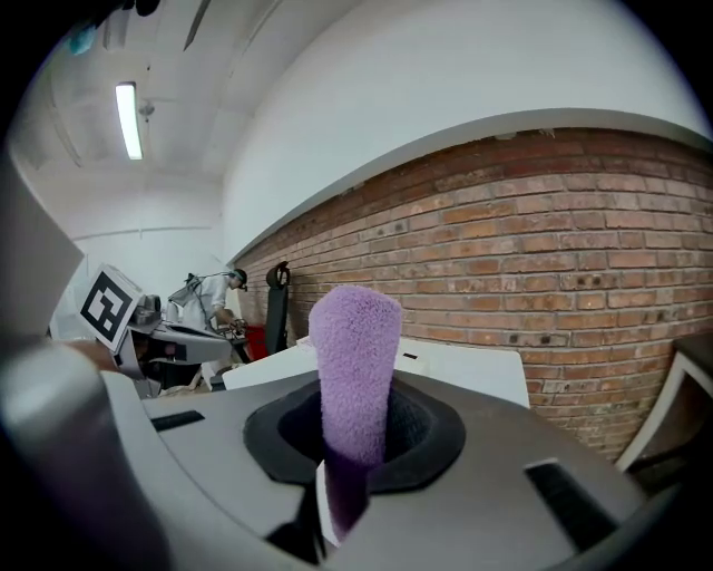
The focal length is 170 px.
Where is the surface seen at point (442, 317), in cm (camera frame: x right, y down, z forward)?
(30.6, 12.2, 56.7)

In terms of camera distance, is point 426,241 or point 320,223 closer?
point 426,241

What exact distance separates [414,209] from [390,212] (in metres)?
0.105

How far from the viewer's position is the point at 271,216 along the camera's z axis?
1.042 metres

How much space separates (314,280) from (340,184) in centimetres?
58.0

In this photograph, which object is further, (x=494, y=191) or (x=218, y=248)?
(x=218, y=248)

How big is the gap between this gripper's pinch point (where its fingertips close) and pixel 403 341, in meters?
0.596

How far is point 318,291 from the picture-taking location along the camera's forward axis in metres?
1.018

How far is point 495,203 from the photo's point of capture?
0.410 meters

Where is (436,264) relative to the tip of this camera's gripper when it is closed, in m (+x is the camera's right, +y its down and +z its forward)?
(0.283, -0.120, 0.457)

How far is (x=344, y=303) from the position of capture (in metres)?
0.074

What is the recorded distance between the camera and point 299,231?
108.4 cm

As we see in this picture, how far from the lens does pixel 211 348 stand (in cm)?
16.2

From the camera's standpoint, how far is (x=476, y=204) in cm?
44.8

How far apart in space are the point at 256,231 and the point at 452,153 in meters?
1.422

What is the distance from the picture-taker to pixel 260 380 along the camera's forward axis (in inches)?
17.30

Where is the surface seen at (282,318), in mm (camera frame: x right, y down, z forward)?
(-412, 188, 858)

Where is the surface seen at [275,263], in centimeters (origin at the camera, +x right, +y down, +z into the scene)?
(-72.6, -17.6, 138.4)

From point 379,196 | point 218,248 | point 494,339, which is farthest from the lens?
point 218,248

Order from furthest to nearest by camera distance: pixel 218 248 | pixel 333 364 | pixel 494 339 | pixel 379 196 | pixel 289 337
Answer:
pixel 218 248
pixel 289 337
pixel 379 196
pixel 494 339
pixel 333 364

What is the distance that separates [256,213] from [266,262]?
0.481 metres

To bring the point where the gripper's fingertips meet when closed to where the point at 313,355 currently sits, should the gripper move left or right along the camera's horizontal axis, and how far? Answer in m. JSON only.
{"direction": "left", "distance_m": 0.165}

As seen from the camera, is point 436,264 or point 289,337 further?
point 289,337

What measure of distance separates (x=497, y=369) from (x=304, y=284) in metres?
1.086

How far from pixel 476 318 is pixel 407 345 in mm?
269

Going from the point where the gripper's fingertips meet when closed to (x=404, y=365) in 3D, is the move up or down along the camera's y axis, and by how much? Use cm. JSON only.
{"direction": "down", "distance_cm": 14.2}

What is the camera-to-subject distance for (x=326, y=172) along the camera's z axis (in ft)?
2.138
